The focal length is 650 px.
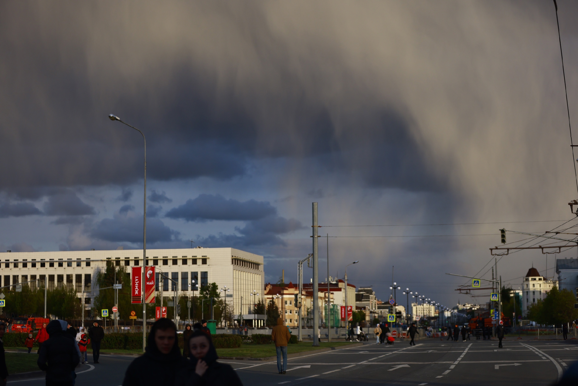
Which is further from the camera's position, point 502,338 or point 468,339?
point 468,339

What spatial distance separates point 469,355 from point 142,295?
17.3m

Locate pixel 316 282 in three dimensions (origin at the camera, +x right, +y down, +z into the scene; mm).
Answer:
(1791, 5803, 41844)

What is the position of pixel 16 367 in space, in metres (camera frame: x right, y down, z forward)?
(-9.51, 6.08, 22.53)

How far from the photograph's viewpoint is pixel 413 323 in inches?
1847

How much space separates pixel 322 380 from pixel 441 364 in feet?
27.0

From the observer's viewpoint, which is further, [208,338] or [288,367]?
[288,367]

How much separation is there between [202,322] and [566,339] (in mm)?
47308

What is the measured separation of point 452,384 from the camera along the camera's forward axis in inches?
684

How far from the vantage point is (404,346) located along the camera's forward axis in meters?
47.4

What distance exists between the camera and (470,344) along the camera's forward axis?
156ft

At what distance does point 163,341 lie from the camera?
17.7 ft

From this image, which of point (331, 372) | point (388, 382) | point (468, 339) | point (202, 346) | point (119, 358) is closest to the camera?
point (202, 346)

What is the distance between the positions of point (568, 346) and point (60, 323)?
38820 millimetres

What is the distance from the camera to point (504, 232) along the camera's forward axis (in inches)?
1542

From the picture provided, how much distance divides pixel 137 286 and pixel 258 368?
17.6 metres

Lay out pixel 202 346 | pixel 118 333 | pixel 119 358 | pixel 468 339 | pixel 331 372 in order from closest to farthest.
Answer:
pixel 202 346 → pixel 331 372 → pixel 119 358 → pixel 118 333 → pixel 468 339

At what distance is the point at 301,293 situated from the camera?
5166cm

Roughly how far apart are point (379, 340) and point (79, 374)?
116 feet

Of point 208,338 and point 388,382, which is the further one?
point 388,382

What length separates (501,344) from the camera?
40.8 metres

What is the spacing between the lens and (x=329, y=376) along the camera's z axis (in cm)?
2061

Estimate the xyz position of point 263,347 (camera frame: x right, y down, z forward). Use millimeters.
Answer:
(-1582, 9453, 39562)
